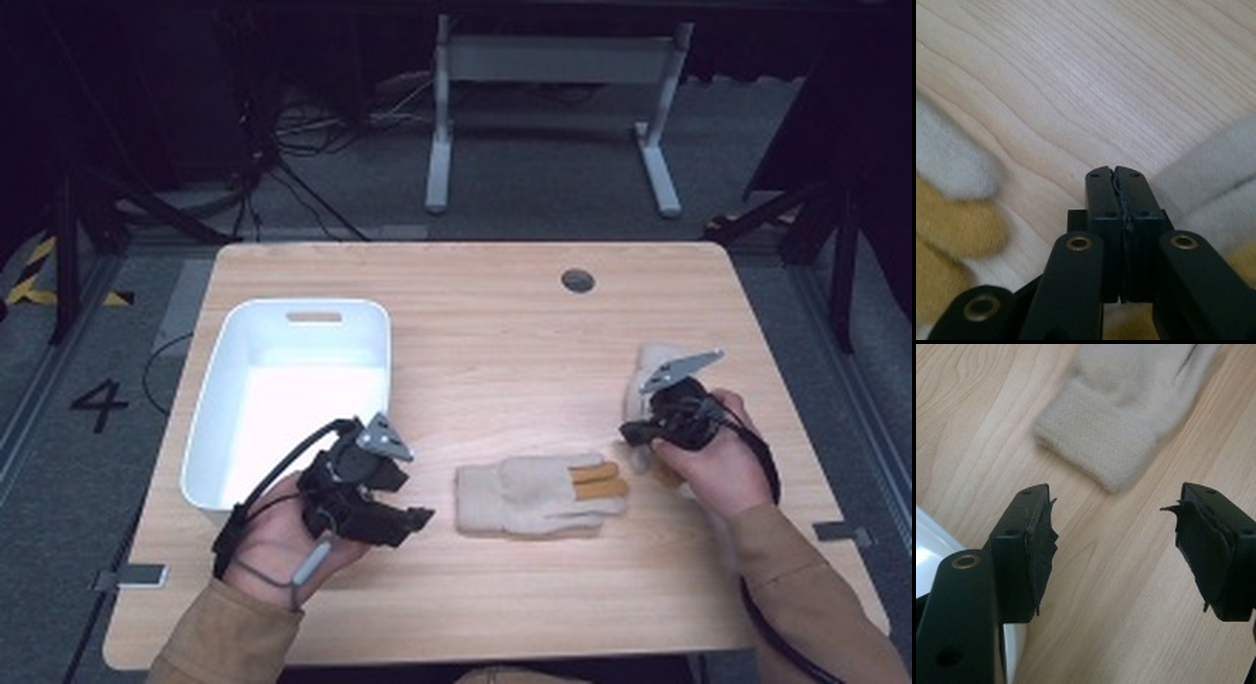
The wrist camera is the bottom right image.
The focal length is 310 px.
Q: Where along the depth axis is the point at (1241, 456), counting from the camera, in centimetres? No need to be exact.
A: Estimated at 23 centimetres.
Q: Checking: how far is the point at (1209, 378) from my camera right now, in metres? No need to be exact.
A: I'd estimate 0.25 metres.
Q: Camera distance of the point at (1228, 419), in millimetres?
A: That's 237 millimetres.
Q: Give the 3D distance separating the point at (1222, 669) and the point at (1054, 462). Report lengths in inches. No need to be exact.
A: Around 7 inches, point to point.
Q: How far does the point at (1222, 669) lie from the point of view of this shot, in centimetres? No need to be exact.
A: The point at (1222, 669) sits about 19 centimetres away.
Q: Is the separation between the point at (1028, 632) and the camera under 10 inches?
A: Yes
